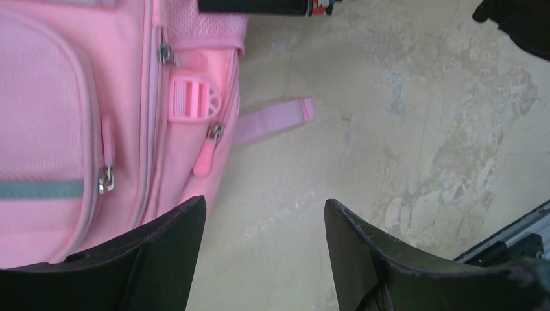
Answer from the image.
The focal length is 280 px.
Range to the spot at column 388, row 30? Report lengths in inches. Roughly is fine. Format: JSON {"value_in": 14}
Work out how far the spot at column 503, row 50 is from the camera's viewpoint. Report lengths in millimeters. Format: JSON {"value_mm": 423}
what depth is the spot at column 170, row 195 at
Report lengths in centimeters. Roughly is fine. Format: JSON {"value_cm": 20}
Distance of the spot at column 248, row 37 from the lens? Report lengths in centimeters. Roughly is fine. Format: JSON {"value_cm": 29}
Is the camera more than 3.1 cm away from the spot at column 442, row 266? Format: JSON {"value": true}
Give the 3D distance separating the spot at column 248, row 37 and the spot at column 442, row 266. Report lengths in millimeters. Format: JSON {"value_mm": 281}
